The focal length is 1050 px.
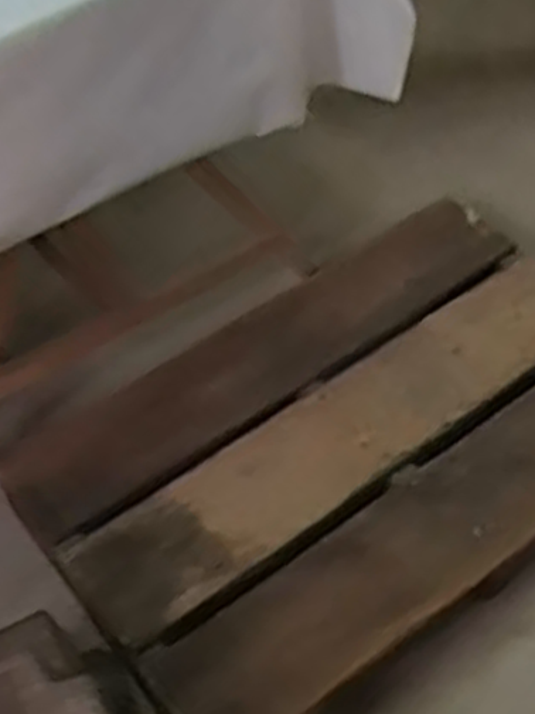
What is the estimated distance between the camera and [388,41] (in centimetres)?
153.0

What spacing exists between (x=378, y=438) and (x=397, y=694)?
398 mm

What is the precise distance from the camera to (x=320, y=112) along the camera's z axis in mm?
2763

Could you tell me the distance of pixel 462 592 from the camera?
1495 mm

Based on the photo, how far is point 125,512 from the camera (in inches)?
64.56

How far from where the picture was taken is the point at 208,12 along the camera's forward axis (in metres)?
1.315

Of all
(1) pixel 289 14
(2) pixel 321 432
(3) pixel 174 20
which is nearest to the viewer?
(3) pixel 174 20

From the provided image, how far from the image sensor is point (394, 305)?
6.226 ft

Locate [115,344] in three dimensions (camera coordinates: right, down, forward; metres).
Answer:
(-0.279, -0.022, 1.947)

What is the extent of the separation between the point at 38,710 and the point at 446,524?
0.693 m

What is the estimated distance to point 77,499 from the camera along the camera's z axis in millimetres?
1692

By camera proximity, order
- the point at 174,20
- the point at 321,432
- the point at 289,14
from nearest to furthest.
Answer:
the point at 174,20, the point at 289,14, the point at 321,432

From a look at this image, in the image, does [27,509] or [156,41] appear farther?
[27,509]

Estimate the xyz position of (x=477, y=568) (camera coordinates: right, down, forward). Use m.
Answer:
(0.303, 0.305, 1.502)

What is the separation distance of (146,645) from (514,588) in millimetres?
550

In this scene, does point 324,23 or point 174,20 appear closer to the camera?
point 174,20

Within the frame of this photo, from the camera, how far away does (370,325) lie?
1861 mm

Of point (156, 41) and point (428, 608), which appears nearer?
point (156, 41)

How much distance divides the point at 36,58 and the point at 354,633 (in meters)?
0.848

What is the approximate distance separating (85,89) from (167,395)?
637 mm

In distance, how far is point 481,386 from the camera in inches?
67.80

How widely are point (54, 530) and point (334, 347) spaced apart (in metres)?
0.560

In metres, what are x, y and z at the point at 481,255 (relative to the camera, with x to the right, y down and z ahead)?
(0.406, -0.191, 1.979)
